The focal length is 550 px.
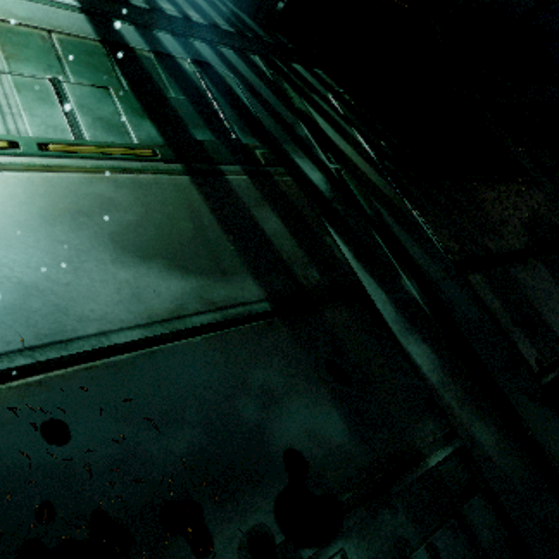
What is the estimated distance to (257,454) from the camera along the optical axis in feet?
5.72

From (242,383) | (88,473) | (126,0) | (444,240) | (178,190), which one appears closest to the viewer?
(88,473)

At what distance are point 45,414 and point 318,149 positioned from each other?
2.16 m

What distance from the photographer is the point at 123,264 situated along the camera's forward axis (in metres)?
1.82

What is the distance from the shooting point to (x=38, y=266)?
1629 millimetres

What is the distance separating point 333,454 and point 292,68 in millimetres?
2587

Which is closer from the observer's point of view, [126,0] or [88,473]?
[88,473]

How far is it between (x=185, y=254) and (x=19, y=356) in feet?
2.31

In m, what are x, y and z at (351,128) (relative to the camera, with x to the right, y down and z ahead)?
(0.47, -1.01, 3.55)

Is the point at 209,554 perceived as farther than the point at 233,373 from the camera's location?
No

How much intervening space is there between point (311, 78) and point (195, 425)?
272 centimetres

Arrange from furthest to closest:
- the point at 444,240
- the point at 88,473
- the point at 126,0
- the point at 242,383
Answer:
1. the point at 444,240
2. the point at 126,0
3. the point at 242,383
4. the point at 88,473

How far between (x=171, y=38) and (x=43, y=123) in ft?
3.93

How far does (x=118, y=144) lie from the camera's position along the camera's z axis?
2121mm

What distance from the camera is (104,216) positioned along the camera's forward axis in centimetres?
188

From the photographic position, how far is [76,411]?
4.85 feet

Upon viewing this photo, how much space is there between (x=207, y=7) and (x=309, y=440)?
2.76 metres

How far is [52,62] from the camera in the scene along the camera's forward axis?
2171 mm

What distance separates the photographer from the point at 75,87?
2170mm

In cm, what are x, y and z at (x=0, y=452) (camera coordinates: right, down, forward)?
(-64, 39, 132)

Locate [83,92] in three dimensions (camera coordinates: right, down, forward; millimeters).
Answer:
(-820, -783, 2185)

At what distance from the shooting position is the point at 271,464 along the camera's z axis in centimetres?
175

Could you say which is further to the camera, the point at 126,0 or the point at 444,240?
the point at 444,240
